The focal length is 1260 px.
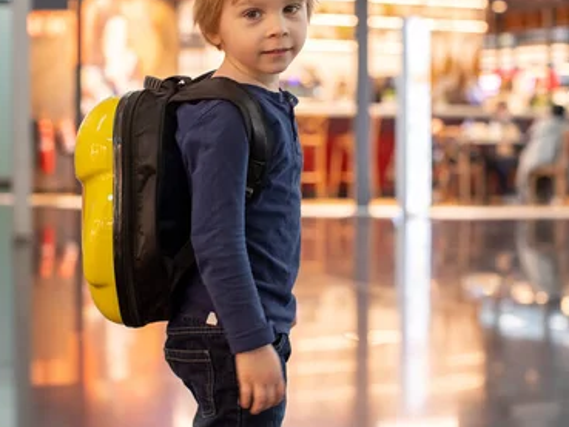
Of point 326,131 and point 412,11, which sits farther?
point 412,11

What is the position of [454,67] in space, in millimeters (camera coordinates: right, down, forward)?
(2595, -2241, 19168)

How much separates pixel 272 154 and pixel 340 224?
9389mm

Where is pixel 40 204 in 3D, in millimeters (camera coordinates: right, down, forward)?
(-2689, -103, 13892)

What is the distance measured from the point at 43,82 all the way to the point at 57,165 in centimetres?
154

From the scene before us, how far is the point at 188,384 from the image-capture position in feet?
5.51

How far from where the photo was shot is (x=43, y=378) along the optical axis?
3841 millimetres

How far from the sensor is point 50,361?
412cm

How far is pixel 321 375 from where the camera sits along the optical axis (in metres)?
3.92

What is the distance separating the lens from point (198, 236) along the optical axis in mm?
1523

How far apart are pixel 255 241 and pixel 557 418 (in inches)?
77.6

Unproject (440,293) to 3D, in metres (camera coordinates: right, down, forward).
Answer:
(0.74, 0.38, 6.00)

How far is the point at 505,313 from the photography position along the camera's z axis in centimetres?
535

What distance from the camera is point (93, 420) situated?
327 centimetres

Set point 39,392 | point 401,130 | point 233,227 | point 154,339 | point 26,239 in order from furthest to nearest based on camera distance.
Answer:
1. point 401,130
2. point 26,239
3. point 154,339
4. point 39,392
5. point 233,227

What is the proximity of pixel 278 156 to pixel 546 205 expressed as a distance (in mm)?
13173

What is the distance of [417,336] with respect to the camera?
470 centimetres

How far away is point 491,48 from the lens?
67.9 feet

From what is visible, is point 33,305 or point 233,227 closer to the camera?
point 233,227

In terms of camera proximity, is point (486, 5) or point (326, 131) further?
point (486, 5)

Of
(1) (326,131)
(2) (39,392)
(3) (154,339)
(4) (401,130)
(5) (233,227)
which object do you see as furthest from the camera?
(1) (326,131)

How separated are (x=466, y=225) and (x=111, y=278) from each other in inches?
375

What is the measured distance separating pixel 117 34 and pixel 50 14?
1230mm
